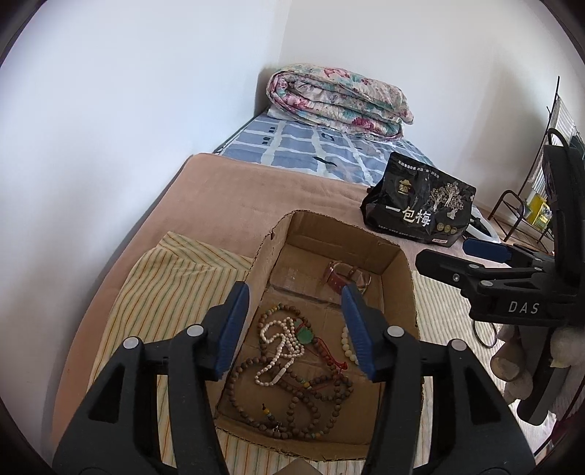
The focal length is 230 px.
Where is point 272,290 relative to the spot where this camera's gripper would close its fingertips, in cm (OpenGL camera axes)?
(-2.5, -3.6, -12.7)

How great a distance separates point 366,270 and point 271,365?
195 mm

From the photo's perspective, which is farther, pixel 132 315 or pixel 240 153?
pixel 240 153

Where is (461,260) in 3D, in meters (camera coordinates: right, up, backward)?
(0.107, -0.019, -0.114)

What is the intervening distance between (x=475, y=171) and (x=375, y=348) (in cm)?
223.0

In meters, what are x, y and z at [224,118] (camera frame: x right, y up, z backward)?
(-0.212, 0.340, -0.606)

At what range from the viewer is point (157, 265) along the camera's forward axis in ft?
0.80

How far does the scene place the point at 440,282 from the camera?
329 millimetres

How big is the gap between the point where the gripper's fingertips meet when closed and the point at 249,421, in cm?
12.7

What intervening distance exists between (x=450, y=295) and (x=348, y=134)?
3.048 feet

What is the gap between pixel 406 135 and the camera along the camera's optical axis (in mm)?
1427

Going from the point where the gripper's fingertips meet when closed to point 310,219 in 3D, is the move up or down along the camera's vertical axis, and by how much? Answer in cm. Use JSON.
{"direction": "up", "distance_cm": 4.9}

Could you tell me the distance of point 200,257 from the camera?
27.3 centimetres

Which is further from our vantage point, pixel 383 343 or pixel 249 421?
pixel 249 421

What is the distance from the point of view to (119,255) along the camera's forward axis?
0.864ft

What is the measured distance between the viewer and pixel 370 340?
72mm

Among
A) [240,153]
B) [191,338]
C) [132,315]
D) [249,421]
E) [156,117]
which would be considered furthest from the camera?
[240,153]

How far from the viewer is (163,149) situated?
337mm

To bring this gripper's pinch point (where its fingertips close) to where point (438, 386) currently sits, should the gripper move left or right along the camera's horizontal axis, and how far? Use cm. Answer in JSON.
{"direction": "right", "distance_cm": 5.3}

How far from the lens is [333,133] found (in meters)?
0.97

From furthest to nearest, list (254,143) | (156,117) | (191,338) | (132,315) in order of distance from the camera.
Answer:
(254,143), (156,117), (132,315), (191,338)

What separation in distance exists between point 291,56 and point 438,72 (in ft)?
3.47

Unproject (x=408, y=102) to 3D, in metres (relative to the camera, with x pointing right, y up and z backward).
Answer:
(0.816, 0.906, -1.264)

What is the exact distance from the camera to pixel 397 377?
0.170 ft

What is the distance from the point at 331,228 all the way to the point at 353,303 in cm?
20.5

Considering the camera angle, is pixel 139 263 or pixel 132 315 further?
pixel 139 263

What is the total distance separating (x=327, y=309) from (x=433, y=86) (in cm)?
173.4
